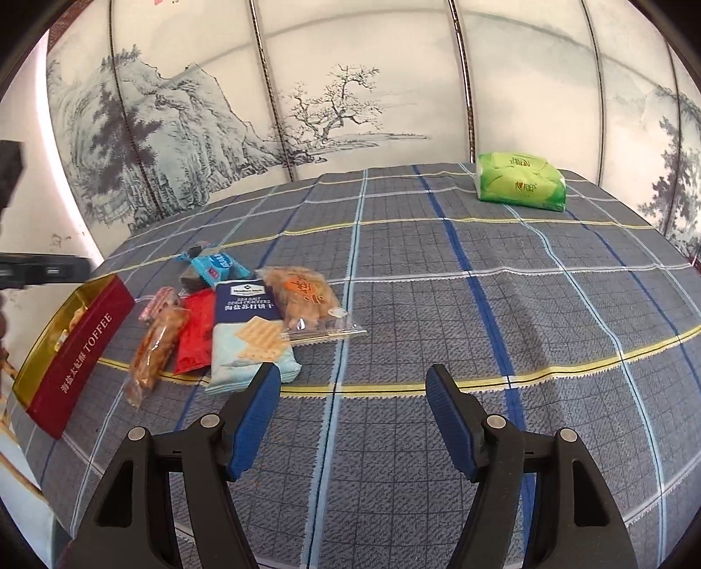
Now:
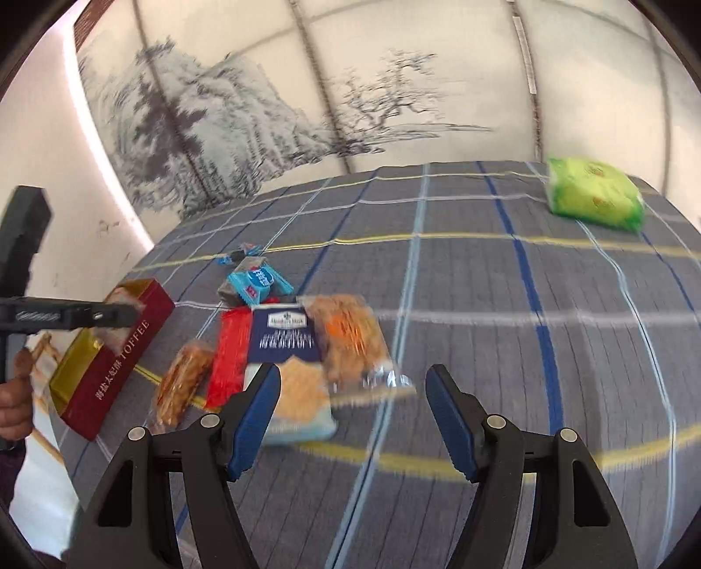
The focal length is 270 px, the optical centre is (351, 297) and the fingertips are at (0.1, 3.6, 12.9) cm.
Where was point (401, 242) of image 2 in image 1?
[344, 229]
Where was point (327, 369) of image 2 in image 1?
[287, 320]
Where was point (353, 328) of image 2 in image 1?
[308, 285]
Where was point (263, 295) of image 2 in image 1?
[224, 276]
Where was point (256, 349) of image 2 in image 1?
[222, 311]
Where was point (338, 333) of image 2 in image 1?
[295, 289]
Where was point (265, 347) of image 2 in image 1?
[230, 310]
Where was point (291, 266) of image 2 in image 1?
[245, 257]
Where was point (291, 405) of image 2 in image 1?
[256, 352]
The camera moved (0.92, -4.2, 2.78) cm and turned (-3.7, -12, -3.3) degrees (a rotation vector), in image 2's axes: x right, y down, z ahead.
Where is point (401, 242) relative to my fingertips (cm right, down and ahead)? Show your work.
Same point in image 1: (344, 229)
Lens distortion: small
Without the rotation = (344, 229) rotated by (3.7, 12, 3.3) degrees = (406, 210)
Disparity in y = 210 - 242 = -32 px
Pixels from centre = 210 - 297 = -87 px
Depth = (focal length * move down - pixels from centre * move ahead) / disparity = (270 * (-4.2) - (-87) * 2.78) / (-32) = (-1134 - (-241.86)) / (-32) = -892.14 / (-32) = 27.9 cm
Right of the camera ~ 5.3 cm
Down from the camera ~ -5.7 cm
From the fingertips = (right, down, depth) - fingertips = (5.3, -5.7, 27.9) - (0.1, 3.6, 12.9) = (5.2, -9.3, 15.0) cm
Between the fingers? no
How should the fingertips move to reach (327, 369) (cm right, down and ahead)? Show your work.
Same point in image 1: (287, 320)
Lens distortion: small
Without the rotation = (287, 320) rotated by (3.7, 12, 3.3) degrees = (344, 300)
Disparity in y = 300 - 369 = -69 px
Pixels from centre = 300 - 297 = 3 px
Depth = (focal length * move down - pixels from centre * move ahead) / disparity = (270 * (-4.2) - 3 * 2.78) / (-69) = (-1134 - 8.34) / (-69) = -1142.34 / (-69) = 16.6 cm
Right of the camera = (x - centre x) * depth / focal length = (327 - 351) * 16.6 / 270 = -1.5 cm
Down from the camera = (y - centre y) * depth / focal length = (369 - 297) * 16.6 / 270 = 4.4 cm
From the fingertips = (right, down, depth) - fingertips = (-1.5, 4.4, 16.6) - (0.1, 3.6, 12.9) = (-1.6, 0.8, 3.7) cm
Between the fingers? no
